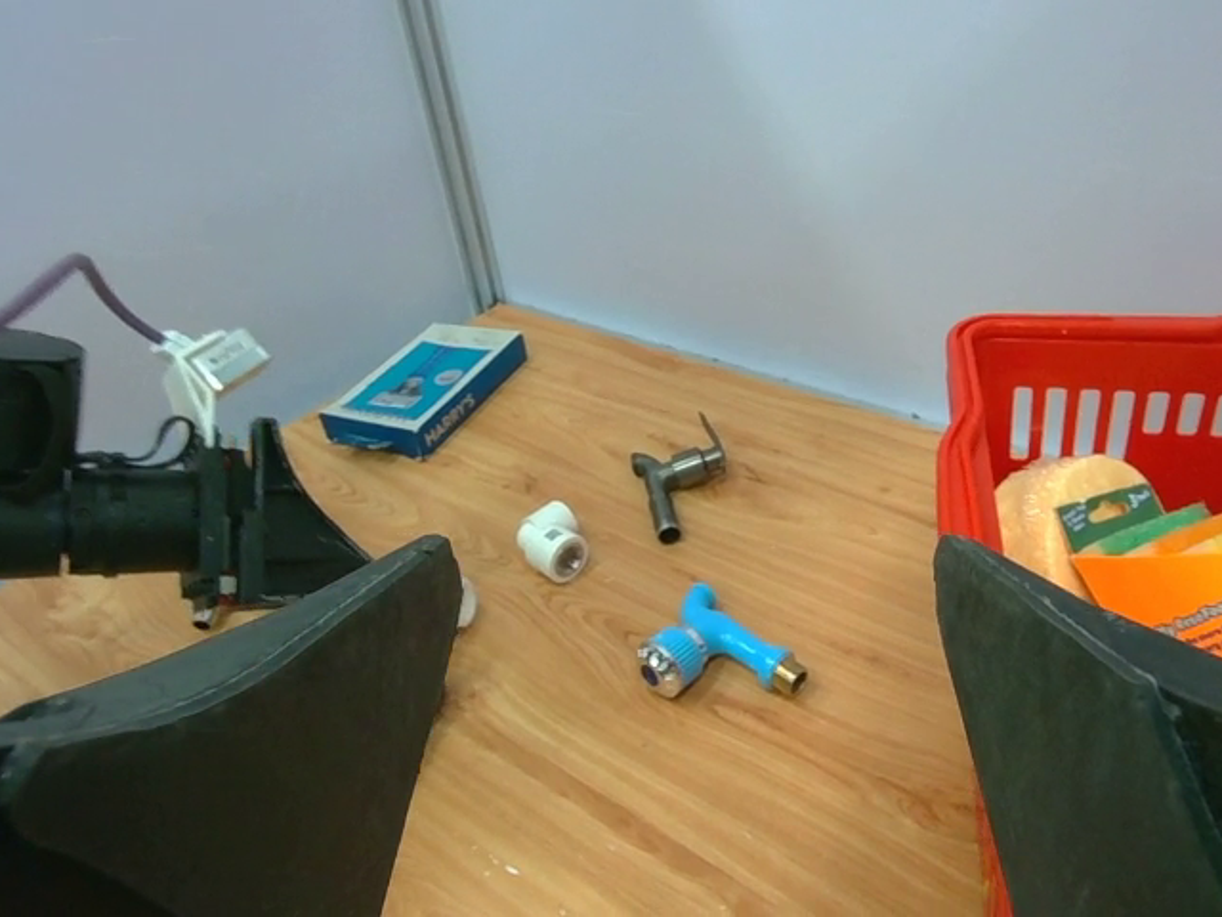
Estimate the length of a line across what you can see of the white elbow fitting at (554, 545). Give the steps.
Physical span: about 5.8 cm
Opposite edges: (535, 510), (572, 577)
Span in pixels = sqrt((572 - 535)^2 + (577 - 510)^2) = 77 px
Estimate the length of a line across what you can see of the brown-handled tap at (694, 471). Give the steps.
Physical span: about 7.4 cm
Opposite edges: (650, 500), (724, 453)
Span in pixels = sqrt((724 - 650)^2 + (500 - 453)^2) = 88 px
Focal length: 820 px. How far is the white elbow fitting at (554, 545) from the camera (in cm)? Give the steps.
Distance = focal length * physical span / span in pixels = 820 * 5.8 / 77 = 61.8 cm
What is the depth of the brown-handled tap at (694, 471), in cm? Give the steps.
Distance = focal length * physical span / span in pixels = 820 * 7.4 / 88 = 69.0 cm
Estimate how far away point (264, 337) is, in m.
0.831
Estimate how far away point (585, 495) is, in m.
0.692
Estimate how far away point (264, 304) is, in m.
0.821
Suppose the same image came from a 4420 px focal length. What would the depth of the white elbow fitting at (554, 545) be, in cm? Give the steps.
Distance = focal length * physical span / span in pixels = 4420 * 5.8 / 77 = 332.9 cm
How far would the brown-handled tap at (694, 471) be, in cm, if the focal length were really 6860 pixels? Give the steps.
Distance = focal length * physical span / span in pixels = 6860 * 7.4 / 88 = 576.9 cm
